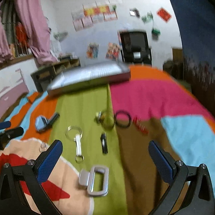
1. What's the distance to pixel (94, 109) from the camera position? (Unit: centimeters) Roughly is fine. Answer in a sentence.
Seen from the camera, pixel (94, 109) lies at a depth of 30 cm.
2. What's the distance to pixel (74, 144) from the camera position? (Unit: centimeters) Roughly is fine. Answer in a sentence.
Seen from the camera, pixel (74, 144) lies at a depth of 23 cm.
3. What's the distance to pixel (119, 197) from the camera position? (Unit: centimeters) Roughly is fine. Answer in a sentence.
Seen from the camera, pixel (119, 197) lies at a depth of 12 cm.
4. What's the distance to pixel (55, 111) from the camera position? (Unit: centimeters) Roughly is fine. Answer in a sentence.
Seen from the camera, pixel (55, 111) lies at a depth of 30 cm.
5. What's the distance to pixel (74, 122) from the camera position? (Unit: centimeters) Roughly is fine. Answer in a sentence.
Seen from the camera, pixel (74, 122) lies at a depth of 28 cm.
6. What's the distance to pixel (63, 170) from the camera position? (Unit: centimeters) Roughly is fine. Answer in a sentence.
Seen from the camera, pixel (63, 170) lies at a depth of 17 cm.
